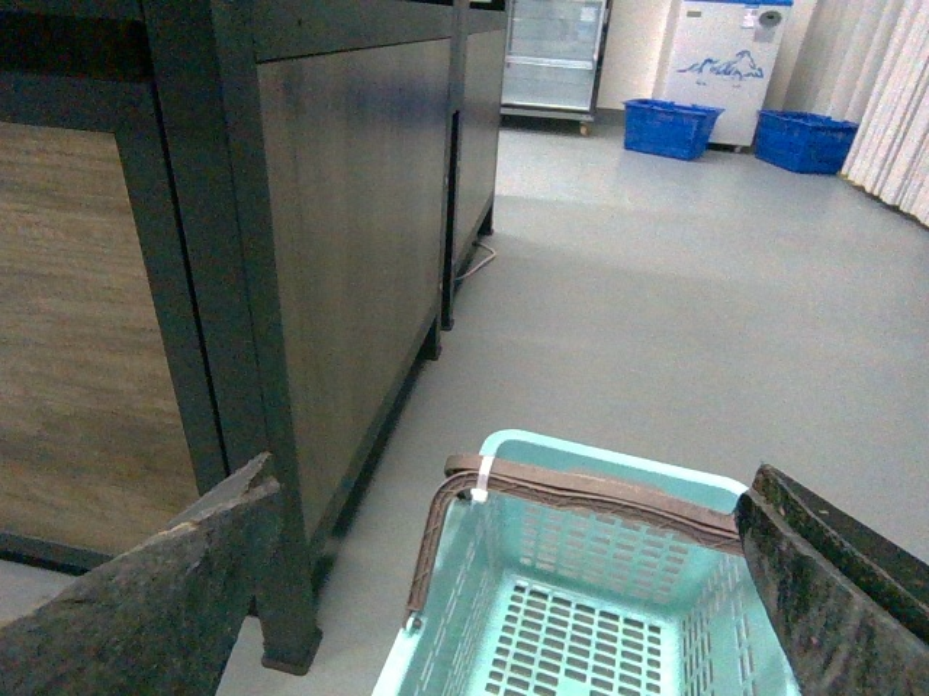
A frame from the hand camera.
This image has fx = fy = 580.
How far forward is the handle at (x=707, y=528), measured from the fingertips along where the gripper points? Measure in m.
0.21

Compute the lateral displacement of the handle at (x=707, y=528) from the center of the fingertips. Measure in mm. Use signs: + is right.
162

